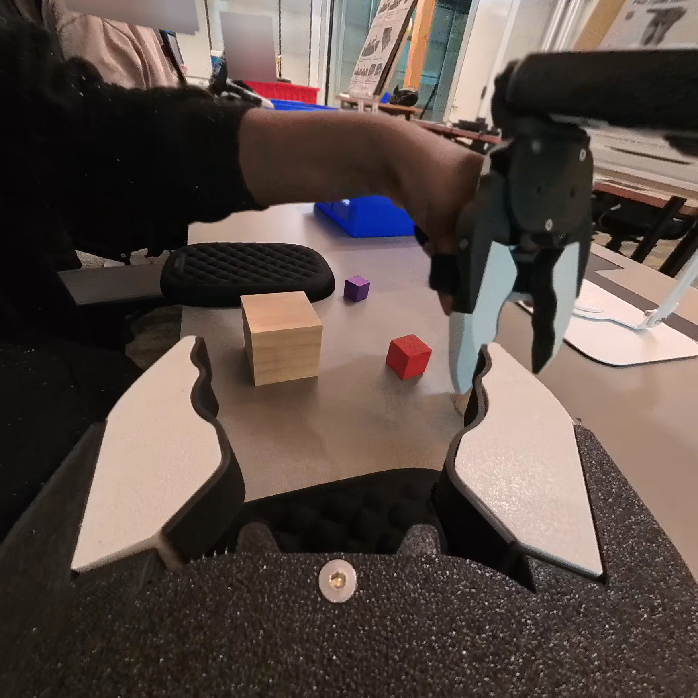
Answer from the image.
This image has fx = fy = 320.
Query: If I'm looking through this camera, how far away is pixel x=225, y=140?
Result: about 239 millimetres
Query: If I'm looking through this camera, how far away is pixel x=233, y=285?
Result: about 321 millimetres
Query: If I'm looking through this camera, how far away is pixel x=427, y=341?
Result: about 322 millimetres
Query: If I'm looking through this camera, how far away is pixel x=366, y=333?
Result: about 320 millimetres
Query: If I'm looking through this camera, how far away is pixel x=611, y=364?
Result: about 328 millimetres
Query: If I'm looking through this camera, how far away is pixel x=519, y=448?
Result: about 77 millimetres
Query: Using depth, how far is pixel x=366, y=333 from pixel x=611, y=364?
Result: about 244 millimetres
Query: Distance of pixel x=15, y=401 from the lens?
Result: about 197 millimetres
